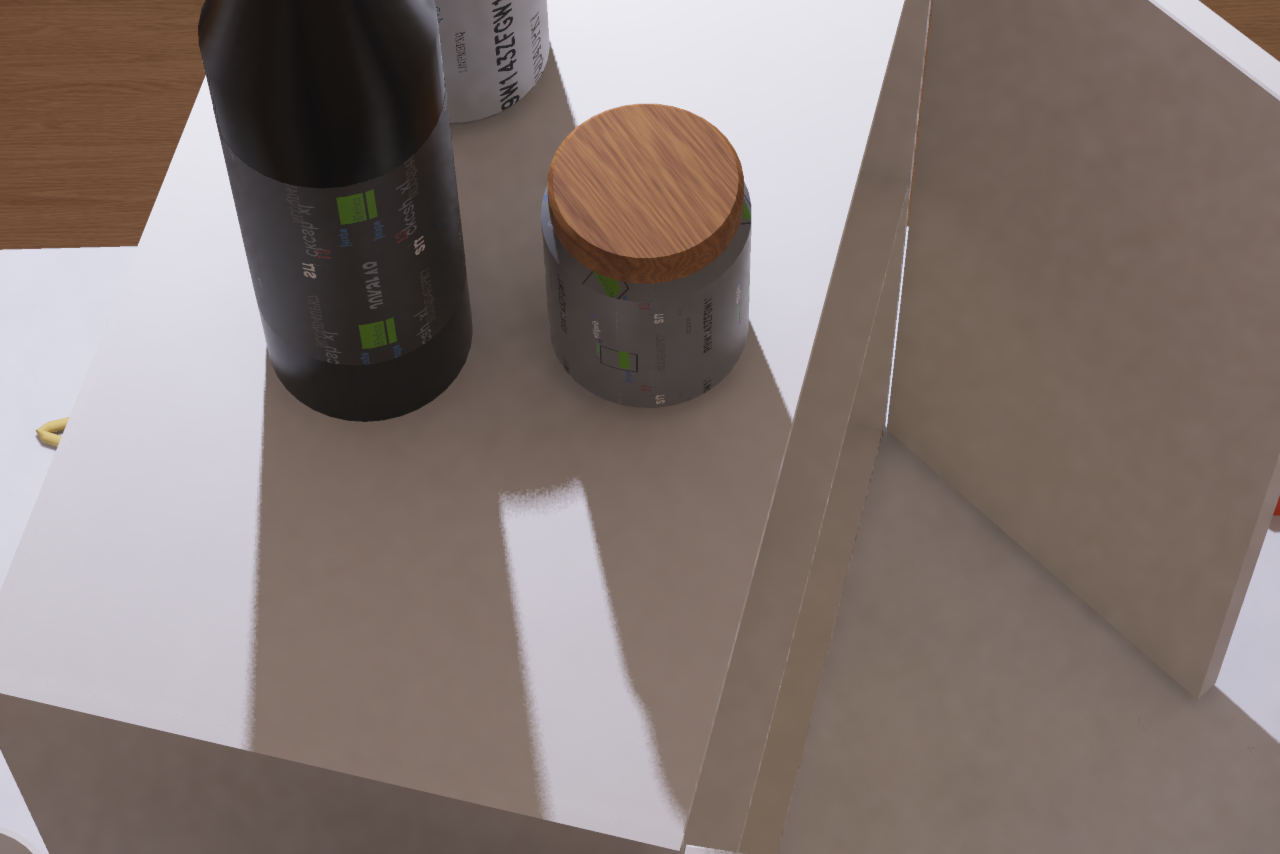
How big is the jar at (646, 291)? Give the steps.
Physical size ≈ 11.3 cm
Endpoints: (646, 103), (646, 407)
Size in pixels = 407 − 103 = 304 px
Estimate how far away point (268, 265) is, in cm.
106.0
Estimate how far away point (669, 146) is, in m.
1.073
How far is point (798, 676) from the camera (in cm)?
159.8
